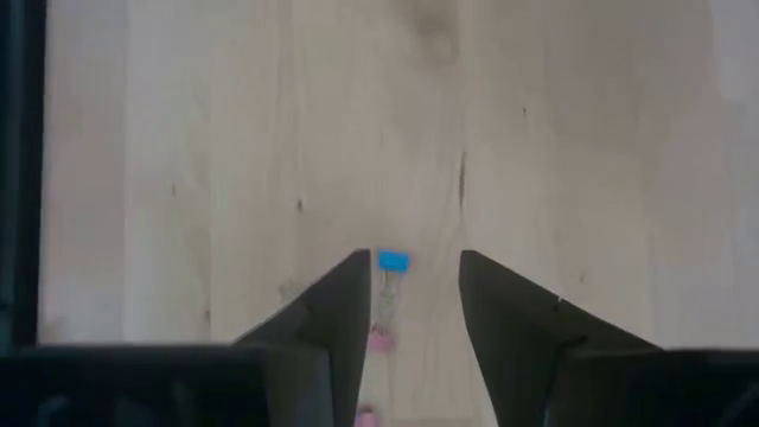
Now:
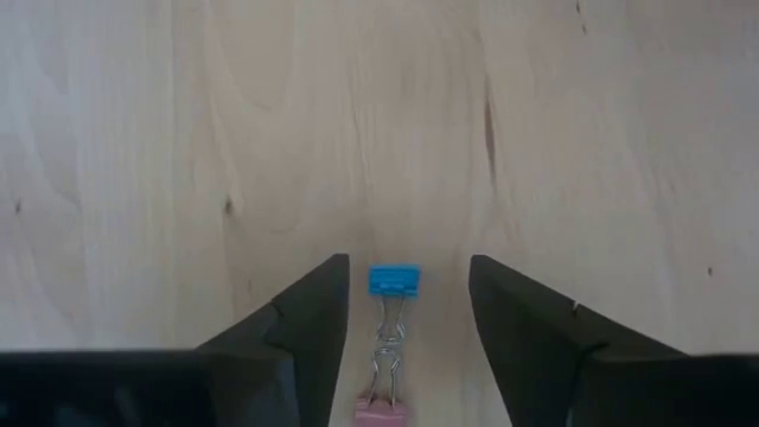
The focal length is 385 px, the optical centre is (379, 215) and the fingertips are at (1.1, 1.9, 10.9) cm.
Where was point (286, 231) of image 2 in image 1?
[333, 224]
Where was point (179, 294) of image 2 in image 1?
[265, 256]
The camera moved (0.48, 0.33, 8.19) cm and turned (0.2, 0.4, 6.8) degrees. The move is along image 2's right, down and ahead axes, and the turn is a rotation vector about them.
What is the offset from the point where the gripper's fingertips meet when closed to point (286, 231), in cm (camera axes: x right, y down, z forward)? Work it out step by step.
Same point in image 1: (333, 224)
Lens distortion: small
Corrected for the turn = (333, 224) rotated by (-0.2, -0.4, -6.8) degrees = (332, 231)
Shift in x = 332 - 286 = 46 px
Pixels from centre = 332 - 379 = -47 px
Depth = (focal length * move right - pixels from centre * move ahead) / shift = (385 * 0.48 - (-47) * 8.19) / 46 = (184.8 - (-384.93)) / 46 = 569.73 / 46 = 12.4 cm
Right of the camera = (x - centre x) * depth / focal length = (286 - 379) * 12.4 / 385 = -3.0 cm
Down from the camera = (y - centre y) * depth / focal length = (231 - 215) * 12.4 / 385 = 0.5 cm
From the fingertips = (right, down, depth) - fingertips = (-3.0, 0.5, 12.4) - (1.1, 1.9, 10.9) = (-4.1, -1.4, 1.5) cm
Would the fingertips close on that exact spot? no
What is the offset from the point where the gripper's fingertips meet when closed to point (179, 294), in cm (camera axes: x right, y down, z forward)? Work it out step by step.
Same point in image 1: (265, 256)
Lens distortion: small
Corrected for the turn = (265, 256) rotated by (-0.2, -0.4, -6.8) degrees = (268, 271)
Shift in x = 268 - 179 = 89 px
Pixels from centre = 268 - 379 = -111 px
Depth = (focal length * move right - pixels from centre * move ahead) / shift = (385 * 0.48 - (-111) * 8.19) / 89 = (184.8 - (-909.09)) / 89 = 1093.89 / 89 = 12.3 cm
Right of the camera = (x - centre x) * depth / focal length = (179 - 379) * 12.3 / 385 = -6.4 cm
Down from the camera = (y - centre y) * depth / focal length = (294 - 215) * 12.3 / 385 = 2.5 cm
From the fingertips = (right, down, depth) - fingertips = (-6.4, 2.5, 12.3) - (1.1, 1.9, 10.9) = (-7.5, 0.6, 1.4) cm
Would the fingertips close on that exact spot? no
